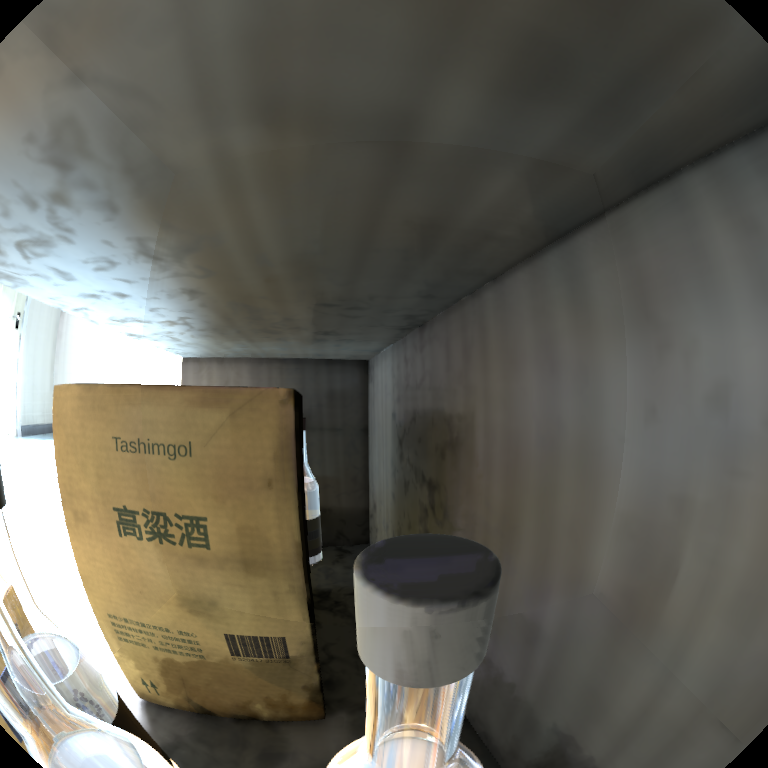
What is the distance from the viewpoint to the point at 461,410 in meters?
0.25

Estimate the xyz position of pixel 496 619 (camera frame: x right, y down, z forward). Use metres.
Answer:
(0.081, 0.170, 0.168)

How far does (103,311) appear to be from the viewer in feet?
0.70

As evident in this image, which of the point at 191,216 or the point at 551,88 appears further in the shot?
the point at 191,216

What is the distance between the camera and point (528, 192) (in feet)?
0.33

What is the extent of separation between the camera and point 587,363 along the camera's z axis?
122 mm

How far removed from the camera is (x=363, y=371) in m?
0.63

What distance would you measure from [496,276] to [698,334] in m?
0.14

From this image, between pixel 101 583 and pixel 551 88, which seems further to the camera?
pixel 101 583

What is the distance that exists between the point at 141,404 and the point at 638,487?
267 millimetres

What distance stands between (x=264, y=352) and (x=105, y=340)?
282.8cm

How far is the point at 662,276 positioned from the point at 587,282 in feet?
0.14

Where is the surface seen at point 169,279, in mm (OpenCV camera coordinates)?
(-152, -74, 174)

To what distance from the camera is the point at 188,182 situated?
0.282ft

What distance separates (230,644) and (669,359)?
31.2 centimetres

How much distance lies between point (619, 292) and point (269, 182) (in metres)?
0.15

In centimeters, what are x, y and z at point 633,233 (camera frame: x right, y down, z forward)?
(10.4, -6.3, 8.8)

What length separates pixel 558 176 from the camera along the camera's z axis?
0.09 meters

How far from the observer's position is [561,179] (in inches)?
3.44

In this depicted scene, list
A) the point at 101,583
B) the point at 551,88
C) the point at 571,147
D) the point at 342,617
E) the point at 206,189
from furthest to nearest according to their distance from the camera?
the point at 342,617
the point at 101,583
the point at 206,189
the point at 571,147
the point at 551,88

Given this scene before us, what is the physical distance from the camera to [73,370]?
190.6 centimetres

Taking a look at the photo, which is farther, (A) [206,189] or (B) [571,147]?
(A) [206,189]

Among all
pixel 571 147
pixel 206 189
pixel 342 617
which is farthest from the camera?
pixel 342 617
